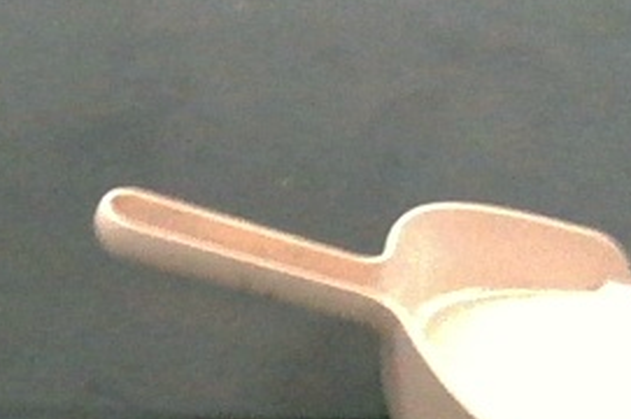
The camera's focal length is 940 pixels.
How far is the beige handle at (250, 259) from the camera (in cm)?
38.2
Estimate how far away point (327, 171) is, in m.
0.667
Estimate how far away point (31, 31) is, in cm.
88.3
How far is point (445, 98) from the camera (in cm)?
80.8
